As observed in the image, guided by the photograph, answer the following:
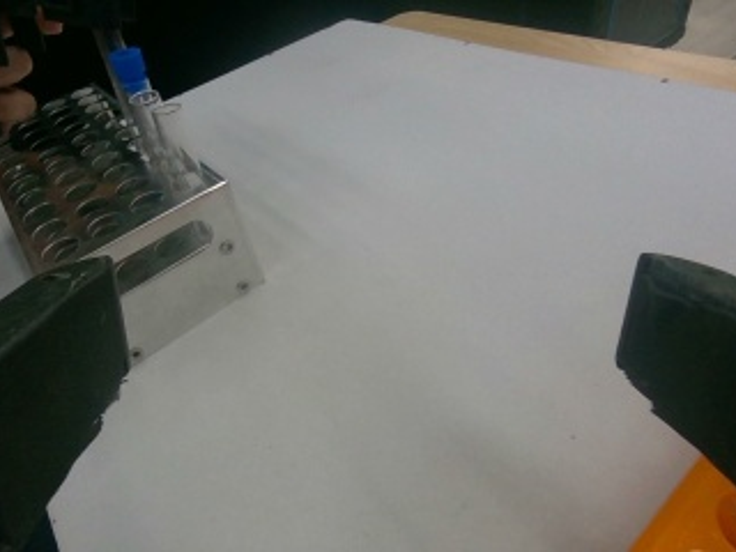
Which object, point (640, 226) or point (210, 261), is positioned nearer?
point (210, 261)

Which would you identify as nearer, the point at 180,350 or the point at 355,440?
the point at 355,440

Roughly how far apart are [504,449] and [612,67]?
0.414 metres

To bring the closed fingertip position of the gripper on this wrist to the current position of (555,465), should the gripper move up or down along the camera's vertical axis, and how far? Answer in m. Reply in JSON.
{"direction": "down", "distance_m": 0.068}

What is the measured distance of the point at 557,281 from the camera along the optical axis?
0.270 m

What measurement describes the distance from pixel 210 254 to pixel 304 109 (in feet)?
0.825

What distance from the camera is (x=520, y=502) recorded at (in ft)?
0.630

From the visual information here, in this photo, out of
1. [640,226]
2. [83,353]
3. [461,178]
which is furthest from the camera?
[461,178]

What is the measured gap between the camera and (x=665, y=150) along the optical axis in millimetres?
340

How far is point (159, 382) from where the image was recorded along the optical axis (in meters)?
0.256

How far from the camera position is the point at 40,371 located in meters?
0.061

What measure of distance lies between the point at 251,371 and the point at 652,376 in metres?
0.204

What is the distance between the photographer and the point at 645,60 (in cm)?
47.8

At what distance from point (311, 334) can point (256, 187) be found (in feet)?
0.532

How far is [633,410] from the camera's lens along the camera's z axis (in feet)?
0.699

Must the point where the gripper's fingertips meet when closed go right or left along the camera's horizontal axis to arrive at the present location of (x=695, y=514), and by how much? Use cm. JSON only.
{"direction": "right", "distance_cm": 9.5}

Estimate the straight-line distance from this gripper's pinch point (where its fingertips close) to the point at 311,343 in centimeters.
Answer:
15.5

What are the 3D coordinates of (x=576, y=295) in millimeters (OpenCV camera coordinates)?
(105, 10, 262)

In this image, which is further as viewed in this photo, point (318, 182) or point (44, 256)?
point (318, 182)

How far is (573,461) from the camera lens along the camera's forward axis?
0.201 metres

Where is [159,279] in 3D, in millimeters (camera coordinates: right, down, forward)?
(-108, 2, 253)

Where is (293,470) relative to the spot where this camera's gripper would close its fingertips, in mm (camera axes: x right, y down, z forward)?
(-34, 77, 100)

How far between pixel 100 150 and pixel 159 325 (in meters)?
0.122

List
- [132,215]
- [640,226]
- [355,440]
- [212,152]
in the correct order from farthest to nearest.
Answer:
[212,152]
[640,226]
[132,215]
[355,440]

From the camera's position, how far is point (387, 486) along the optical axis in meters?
0.203

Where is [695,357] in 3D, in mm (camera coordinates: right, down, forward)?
(47, 12, 75)

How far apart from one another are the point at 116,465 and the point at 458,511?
15.4 cm
